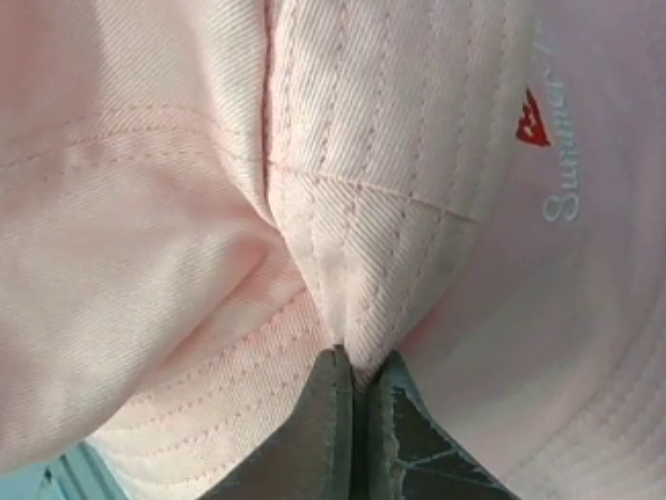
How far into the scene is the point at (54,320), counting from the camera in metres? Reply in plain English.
The point at (54,320) is at a depth of 0.15 meters.

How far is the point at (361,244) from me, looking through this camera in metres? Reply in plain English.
The depth of the point at (361,244) is 0.13 meters.

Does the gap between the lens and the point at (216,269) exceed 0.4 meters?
no

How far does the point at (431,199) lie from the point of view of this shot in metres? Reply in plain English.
The depth at the point at (431,199) is 0.13 meters.

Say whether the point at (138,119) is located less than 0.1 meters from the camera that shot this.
no

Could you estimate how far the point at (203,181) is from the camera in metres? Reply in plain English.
The depth of the point at (203,181) is 0.15 meters.

